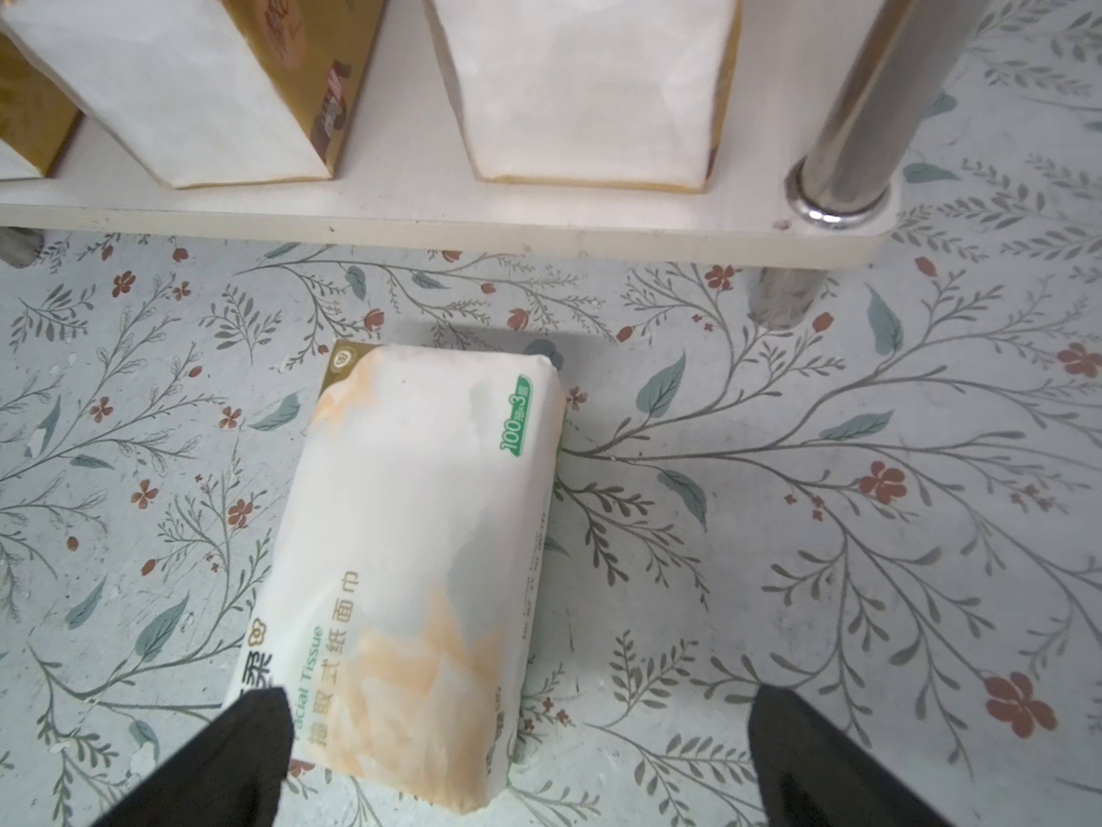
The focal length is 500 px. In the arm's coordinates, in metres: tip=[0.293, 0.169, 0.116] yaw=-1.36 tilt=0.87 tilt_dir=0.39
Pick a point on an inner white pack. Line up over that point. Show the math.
Inner white pack: pixel (393, 611)
Where the gripper would land: (576, 688)
Gap right in the image ≈ -0.050 m
Gap up in the image ≈ 0.022 m
Image right, in the arm's axes = (cos(yaw), sin(yaw)) = (cos(-1.36), sin(-1.36)) = (0.209, -0.978)
Image up, in the arm's axes = (-sin(yaw), cos(yaw)) = (0.978, 0.209)
Move = gap right * image right + gap up * image up = -0.050 * (0.209, -0.978) + 0.022 * (0.978, 0.209) = (0.011, 0.053) m
Target = tip + move = (0.293, 0.169) + (0.011, 0.053) = (0.304, 0.222) m
Length of the move = sqrt(0.011^2 + 0.053^2) = 0.054 m
Already lined up (within 0.02 m)? 0.054 >= 0.02, so no
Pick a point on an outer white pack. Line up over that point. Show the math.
Outer white pack: pixel (587, 88)
Where the gripper would land: (576, 688)
Gap right in the image ≈ 0.019 m
Gap up in the image ≈ 0.156 m
Image right, in the arm's axes = (cos(yaw), sin(yaw)) = (cos(-1.36), sin(-1.36)) = (0.209, -0.978)
Image up, in the arm's axes = (-sin(yaw), cos(yaw)) = (0.978, 0.209)
Move = gap right * image right + gap up * image up = 0.019 * (0.209, -0.978) + 0.156 * (0.978, 0.209) = (0.157, 0.014) m
Target = tip + move = (0.293, 0.169) + (0.157, 0.014) = (0.450, 0.183) m
Length of the move = sqrt(0.157^2 + 0.014^2) = 0.158 m
Already lined up (within 0.02 m)? 0.158 >= 0.02, so no
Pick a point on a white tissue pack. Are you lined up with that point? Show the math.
White tissue pack: pixel (220, 85)
Where the gripper would land: (576, 688)
Gap right in the image ≈ -0.107 m
Gap up in the image ≈ 0.180 m
Image right, in the arm's axes = (cos(yaw), sin(yaw)) = (cos(-1.36), sin(-1.36)) = (0.209, -0.978)
Image up, in the arm's axes = (-sin(yaw), cos(yaw)) = (0.978, 0.209)
Move = gap right * image right + gap up * image up = -0.107 * (0.209, -0.978) + 0.180 * (0.978, 0.209) = (0.154, 0.142) m
Target = tip + move = (0.293, 0.169) + (0.154, 0.142) = (0.447, 0.311) m
Length of the move = sqrt(0.154^2 + 0.142^2) = 0.209 m
Lined up (within 0.02 m)? 0.209 >= 0.02, so no
